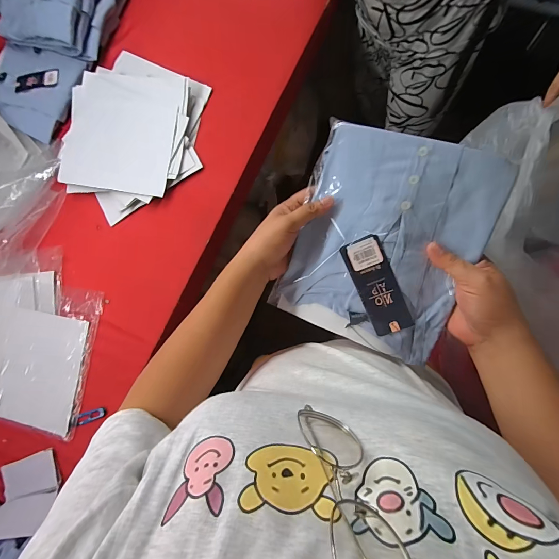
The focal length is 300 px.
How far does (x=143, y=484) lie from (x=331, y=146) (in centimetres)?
39.9

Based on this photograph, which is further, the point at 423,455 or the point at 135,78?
the point at 135,78

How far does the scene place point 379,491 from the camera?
18.9cm

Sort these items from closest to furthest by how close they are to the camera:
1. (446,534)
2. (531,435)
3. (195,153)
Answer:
(446,534) → (531,435) → (195,153)

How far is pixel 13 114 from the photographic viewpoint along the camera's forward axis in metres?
0.683

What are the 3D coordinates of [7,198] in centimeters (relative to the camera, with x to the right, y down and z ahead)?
(-63.9, -19.0, 66.2)

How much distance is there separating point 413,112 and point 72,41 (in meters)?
0.845

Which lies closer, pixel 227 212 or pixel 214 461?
pixel 214 461

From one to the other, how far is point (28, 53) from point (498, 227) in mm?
1115

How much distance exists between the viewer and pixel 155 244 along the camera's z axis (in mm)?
683

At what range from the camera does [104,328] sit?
66.1 centimetres

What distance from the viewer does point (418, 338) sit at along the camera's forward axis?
0.389 meters

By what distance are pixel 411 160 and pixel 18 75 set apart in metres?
0.968

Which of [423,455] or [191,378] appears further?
[191,378]

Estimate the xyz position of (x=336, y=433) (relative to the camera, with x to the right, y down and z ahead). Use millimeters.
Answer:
(41, 114, 229)

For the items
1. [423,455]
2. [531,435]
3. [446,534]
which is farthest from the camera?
[531,435]

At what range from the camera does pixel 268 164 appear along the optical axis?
3.380ft

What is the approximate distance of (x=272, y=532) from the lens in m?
0.169

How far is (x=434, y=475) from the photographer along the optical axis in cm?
19.1

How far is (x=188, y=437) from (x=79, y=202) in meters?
0.681

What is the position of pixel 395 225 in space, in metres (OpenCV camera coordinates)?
(0.136, -0.065, 0.369)

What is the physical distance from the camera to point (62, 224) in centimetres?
68.7

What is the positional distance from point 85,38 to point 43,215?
1.382ft
